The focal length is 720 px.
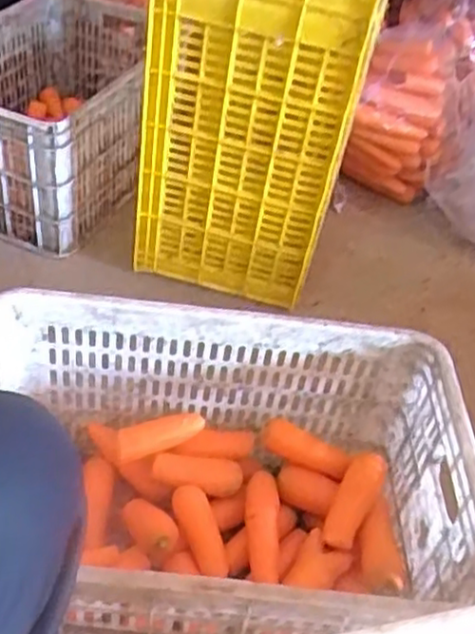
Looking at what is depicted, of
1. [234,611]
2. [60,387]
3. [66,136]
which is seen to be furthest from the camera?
[66,136]

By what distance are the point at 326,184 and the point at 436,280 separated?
0.42m

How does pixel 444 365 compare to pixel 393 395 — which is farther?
pixel 393 395

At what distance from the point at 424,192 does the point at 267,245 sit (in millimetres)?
574

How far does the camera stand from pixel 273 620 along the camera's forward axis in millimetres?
613

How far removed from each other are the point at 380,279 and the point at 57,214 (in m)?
0.61

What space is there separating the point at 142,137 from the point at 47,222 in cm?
27.1

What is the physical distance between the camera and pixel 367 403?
0.92 metres

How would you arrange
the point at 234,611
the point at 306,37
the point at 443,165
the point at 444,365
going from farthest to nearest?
1. the point at 443,165
2. the point at 306,37
3. the point at 444,365
4. the point at 234,611

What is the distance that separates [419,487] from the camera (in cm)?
83.4

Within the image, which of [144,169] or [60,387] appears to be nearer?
[60,387]

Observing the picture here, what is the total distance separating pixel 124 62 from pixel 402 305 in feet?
2.63

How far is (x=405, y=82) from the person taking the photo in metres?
1.40

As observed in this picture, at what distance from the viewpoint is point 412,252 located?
147.3 cm

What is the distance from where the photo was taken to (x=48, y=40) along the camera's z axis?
1.53 meters

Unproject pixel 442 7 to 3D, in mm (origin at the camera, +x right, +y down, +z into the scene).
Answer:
(442, -672, 1657)

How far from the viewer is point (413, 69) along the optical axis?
1407 mm

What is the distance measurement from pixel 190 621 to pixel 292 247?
0.69m

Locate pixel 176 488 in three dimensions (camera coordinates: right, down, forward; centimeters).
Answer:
(-7.6, 21.1, 87.8)

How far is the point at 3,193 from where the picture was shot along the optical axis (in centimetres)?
127.5

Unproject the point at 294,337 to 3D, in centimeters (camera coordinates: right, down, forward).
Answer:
(6.5, 2.5, 84.9)

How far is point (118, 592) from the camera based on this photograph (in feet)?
1.91

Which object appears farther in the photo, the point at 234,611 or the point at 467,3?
the point at 467,3
